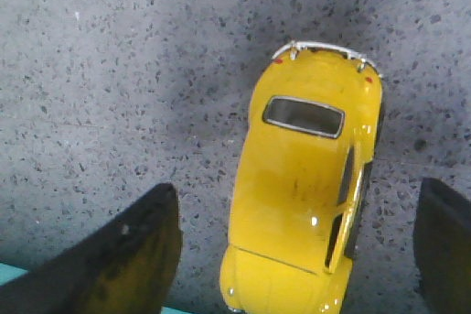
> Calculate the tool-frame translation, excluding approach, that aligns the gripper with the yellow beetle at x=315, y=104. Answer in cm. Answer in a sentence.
To line the gripper up with the yellow beetle at x=315, y=104 in its own frame, it should move 1 cm right and 2 cm up.
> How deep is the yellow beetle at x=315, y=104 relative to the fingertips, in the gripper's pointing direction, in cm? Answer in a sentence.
Moving straight along its axis, the tool tip reaches the level of the yellow beetle at x=315, y=104 after 4 cm.
